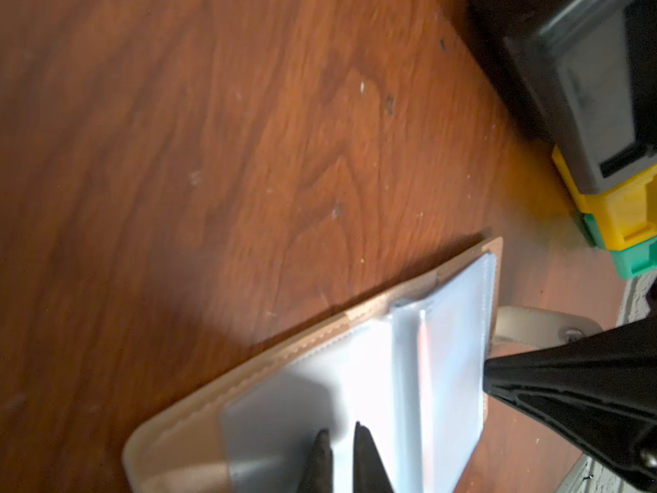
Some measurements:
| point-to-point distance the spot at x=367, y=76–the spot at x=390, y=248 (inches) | 1.9 |
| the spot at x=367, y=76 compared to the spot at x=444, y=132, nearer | spot at x=367, y=76 |
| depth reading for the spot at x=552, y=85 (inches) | 4.0 |
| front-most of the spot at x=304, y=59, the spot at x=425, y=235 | spot at x=304, y=59 |
